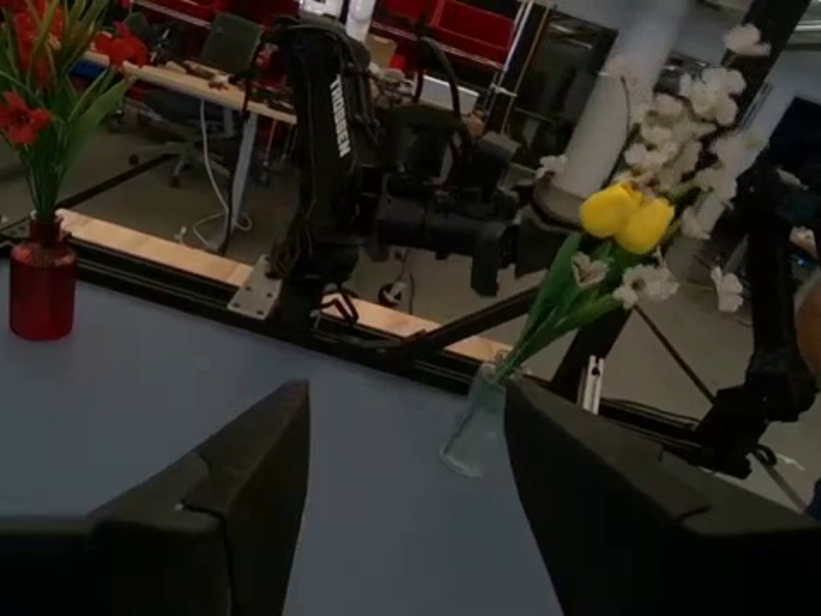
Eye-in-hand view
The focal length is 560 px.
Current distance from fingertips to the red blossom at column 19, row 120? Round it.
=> 39 centimetres.
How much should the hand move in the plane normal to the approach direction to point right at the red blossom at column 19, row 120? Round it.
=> 24 centimetres left / 5 centimetres up.
